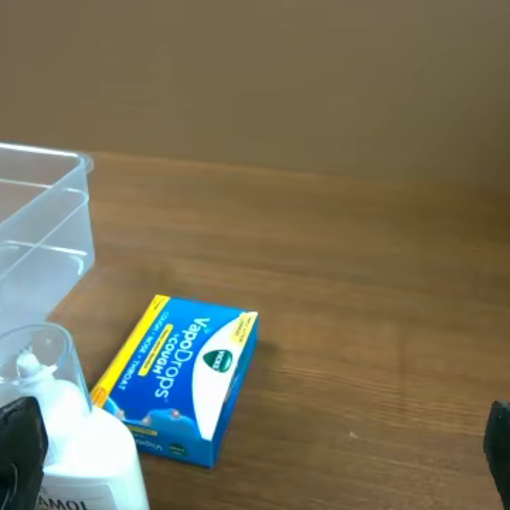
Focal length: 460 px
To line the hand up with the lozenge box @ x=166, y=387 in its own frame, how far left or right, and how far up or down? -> You'd move 6.8 centimeters left and 11.8 centimeters down.
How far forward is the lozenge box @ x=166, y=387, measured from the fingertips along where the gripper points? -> 14.7 centimeters or so.
